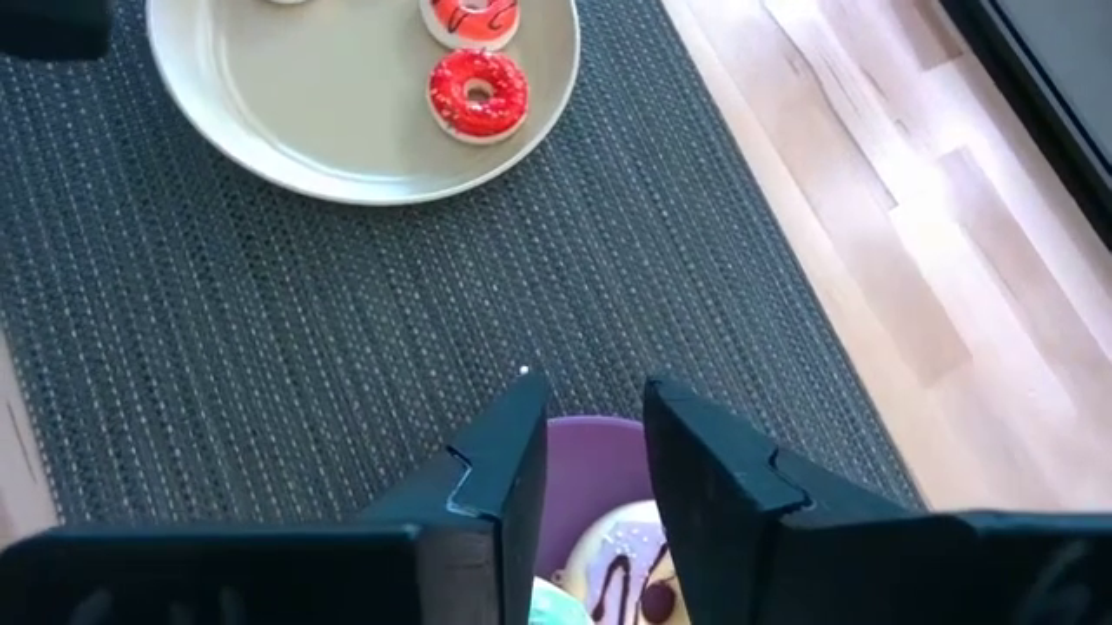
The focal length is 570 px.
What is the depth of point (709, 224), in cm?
30.8
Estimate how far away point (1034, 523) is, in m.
0.036
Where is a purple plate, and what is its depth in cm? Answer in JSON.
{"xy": [596, 480], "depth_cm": 24.8}
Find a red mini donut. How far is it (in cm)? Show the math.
Location: (476, 80)
Edge pixels: (430, 96), (527, 96)
Size in the image = 527 - 430 = 97 px
True size ≈ 4.7 cm
Depth = focal length * true size / size in the image = 570 * 4.7 / 97 = 27.6 cm
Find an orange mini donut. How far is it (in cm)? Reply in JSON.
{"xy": [464, 32], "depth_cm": 28.4}
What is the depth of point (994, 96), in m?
0.375
